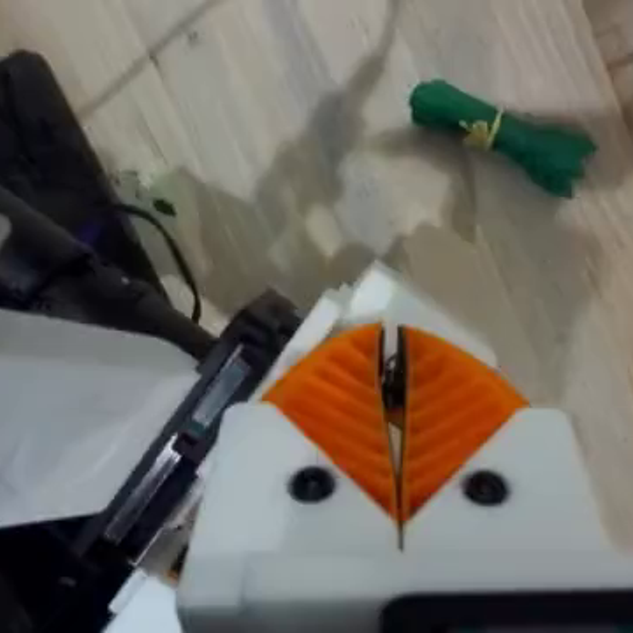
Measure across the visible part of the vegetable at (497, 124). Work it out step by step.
Real size ~ 9.6 cm
Edges: (419, 84), (584, 170)
Apparent size = sqrt((584 - 419)**2 + (170 - 84)**2) = 186 px
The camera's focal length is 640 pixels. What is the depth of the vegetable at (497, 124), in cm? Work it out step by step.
Depth = focal length * real size / apparent size = 640 * 9.6 / 186 = 33.0 cm
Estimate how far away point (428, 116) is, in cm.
33.6
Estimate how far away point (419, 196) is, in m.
0.369
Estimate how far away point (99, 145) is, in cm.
38.7
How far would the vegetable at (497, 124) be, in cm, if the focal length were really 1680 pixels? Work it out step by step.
Depth = focal length * real size / apparent size = 1680 * 9.6 / 186 = 86.7 cm
